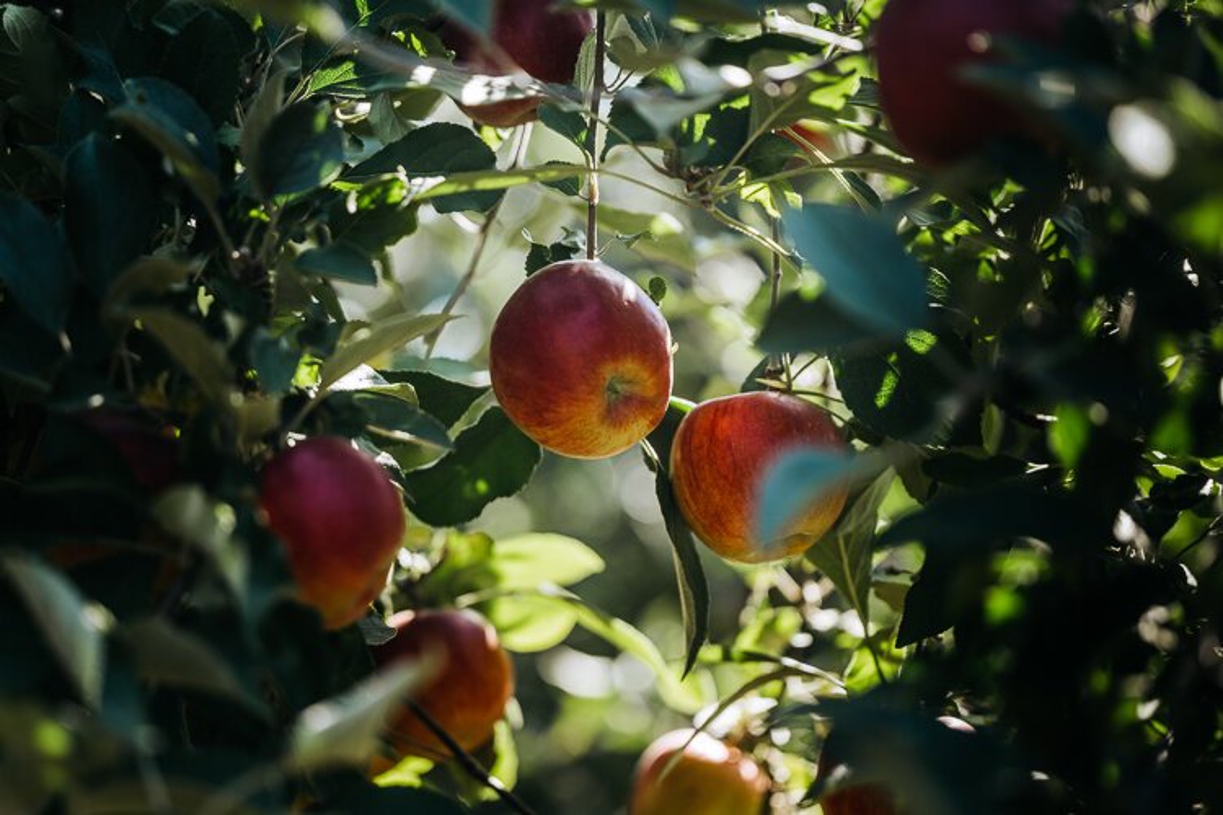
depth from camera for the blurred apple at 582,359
0.761 m
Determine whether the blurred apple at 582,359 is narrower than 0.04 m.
no
